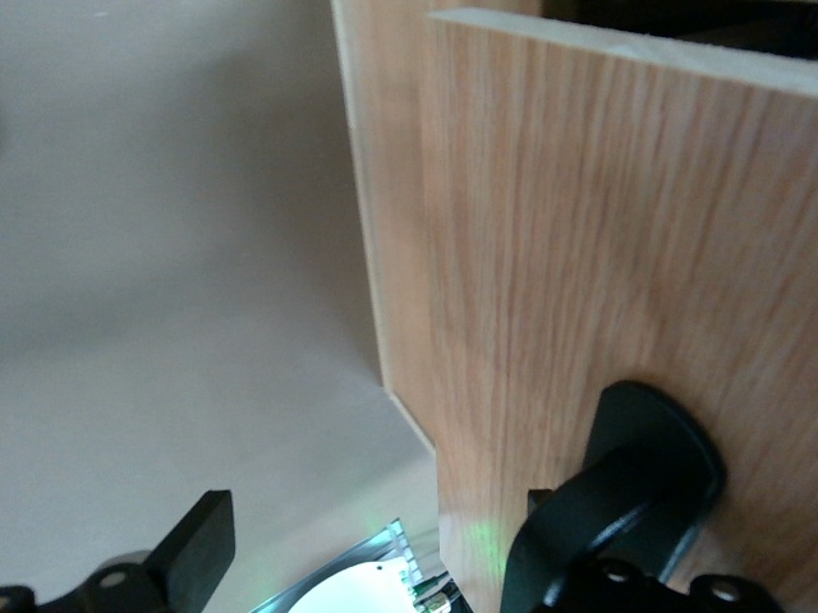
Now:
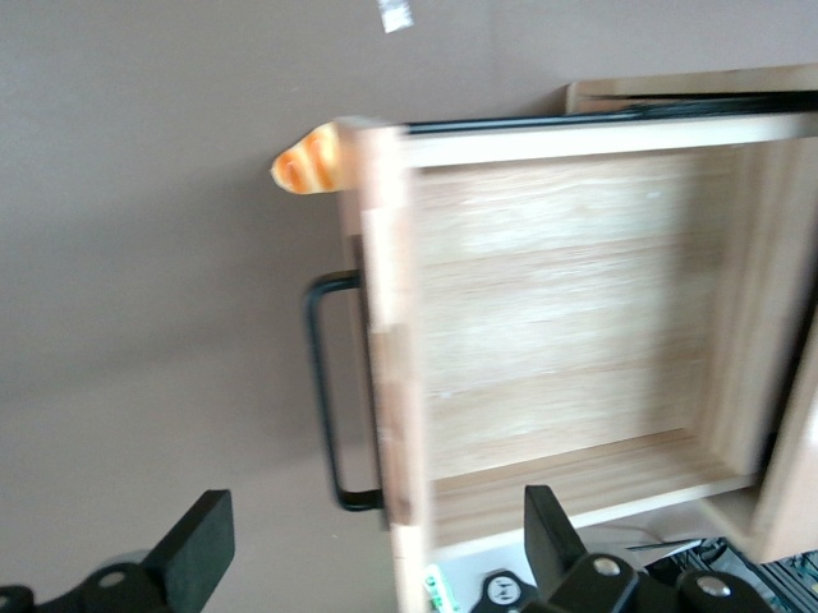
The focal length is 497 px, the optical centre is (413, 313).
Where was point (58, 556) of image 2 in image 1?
out of view
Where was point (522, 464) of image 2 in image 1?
out of view
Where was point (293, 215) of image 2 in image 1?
out of view
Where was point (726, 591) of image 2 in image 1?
on the gripper
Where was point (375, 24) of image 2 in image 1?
out of view
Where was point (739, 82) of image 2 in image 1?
out of view
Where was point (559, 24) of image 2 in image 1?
out of view
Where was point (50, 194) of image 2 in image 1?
out of view
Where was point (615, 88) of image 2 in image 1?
out of view
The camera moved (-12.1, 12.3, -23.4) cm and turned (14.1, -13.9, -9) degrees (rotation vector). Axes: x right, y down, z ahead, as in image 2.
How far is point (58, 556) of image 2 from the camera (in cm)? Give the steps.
Same point in image 1: out of view, so can't triangulate
Depth by eye ≈ 60.2 cm
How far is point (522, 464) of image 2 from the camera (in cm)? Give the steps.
Same point in image 1: out of view, so can't triangulate
Depth by eye ≈ 42.8 cm
